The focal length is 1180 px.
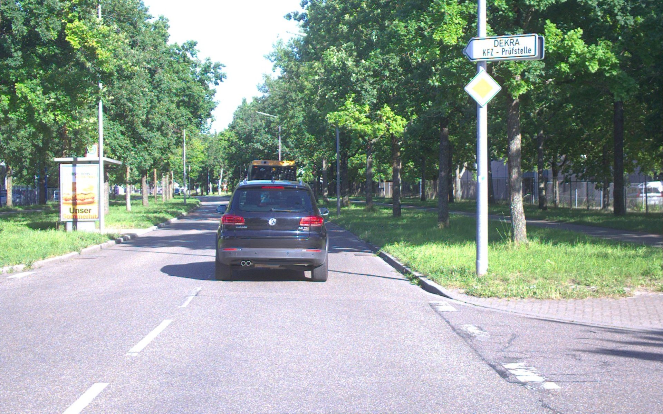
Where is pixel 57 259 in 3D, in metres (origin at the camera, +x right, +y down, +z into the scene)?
(-5.69, 1.18, 24.77)

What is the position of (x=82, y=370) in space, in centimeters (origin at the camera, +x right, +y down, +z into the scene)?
(-206, 139, 987)

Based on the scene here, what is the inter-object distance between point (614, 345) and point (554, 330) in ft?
4.20

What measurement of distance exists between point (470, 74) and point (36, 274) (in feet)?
29.4

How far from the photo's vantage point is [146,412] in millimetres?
7965

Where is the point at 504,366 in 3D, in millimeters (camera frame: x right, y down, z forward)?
(1542, 1430, 10415)

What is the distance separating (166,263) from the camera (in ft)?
78.5

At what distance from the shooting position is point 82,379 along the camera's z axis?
9.33 m

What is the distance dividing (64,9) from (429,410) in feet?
70.1

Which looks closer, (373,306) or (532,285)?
(373,306)

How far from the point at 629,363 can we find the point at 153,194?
70209 millimetres

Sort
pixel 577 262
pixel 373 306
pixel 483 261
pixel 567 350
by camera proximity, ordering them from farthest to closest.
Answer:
1. pixel 483 261
2. pixel 577 262
3. pixel 373 306
4. pixel 567 350

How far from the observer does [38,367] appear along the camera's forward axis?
395 inches

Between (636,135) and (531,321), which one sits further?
(636,135)

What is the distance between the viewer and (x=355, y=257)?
26095mm

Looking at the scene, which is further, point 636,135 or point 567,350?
point 636,135

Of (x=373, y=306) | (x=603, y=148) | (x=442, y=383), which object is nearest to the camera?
(x=442, y=383)

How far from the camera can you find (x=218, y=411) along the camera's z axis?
8.11 m

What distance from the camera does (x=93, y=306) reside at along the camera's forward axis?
15403 mm

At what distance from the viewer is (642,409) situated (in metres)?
8.19

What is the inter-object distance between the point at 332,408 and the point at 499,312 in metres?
7.37

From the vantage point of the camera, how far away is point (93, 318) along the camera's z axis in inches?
548

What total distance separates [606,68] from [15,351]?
1410 centimetres
